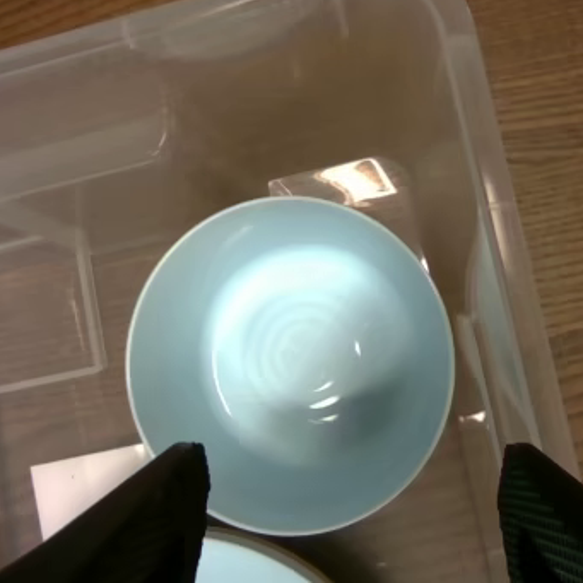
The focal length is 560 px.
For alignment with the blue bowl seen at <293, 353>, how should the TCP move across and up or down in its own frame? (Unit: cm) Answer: The gripper should go 2.2 cm to the left and 5.5 cm down.
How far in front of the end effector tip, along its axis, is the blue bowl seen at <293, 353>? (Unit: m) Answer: It's 0.125 m.
